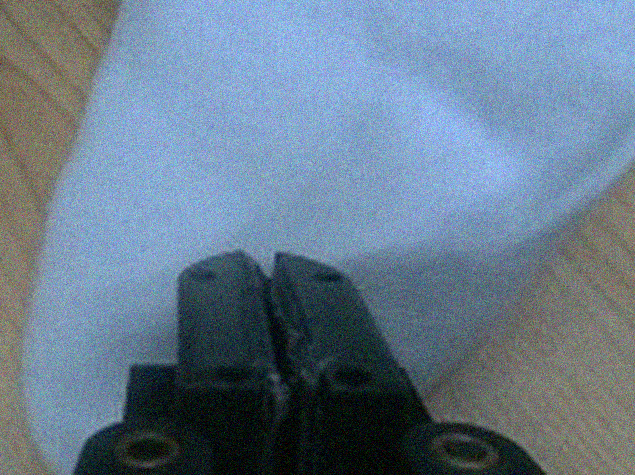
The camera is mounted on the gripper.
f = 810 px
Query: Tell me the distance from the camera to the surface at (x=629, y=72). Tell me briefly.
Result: Close to 4.5 inches.
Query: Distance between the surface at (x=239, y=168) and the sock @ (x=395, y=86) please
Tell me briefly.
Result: That's roughly 0.9 inches.
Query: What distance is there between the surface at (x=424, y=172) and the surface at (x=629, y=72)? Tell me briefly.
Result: Roughly 1.1 inches.
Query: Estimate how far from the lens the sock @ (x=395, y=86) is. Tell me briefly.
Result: Looks like 4.5 inches.
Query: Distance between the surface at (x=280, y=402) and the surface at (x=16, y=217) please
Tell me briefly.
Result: About 2.3 inches apart.
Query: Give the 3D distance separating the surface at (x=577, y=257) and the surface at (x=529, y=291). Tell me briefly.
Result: Estimated: 0.4 inches.
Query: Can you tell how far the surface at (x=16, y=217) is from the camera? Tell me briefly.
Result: Its depth is about 4.7 inches.
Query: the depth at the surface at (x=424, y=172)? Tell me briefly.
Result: 4.6 inches.
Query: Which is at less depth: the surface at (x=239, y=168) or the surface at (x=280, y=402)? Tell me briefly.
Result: Closer: the surface at (x=280, y=402)
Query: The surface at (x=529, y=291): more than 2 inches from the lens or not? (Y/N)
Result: Y
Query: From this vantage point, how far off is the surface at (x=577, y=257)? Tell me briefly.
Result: The camera is 5.1 inches from the surface at (x=577, y=257).
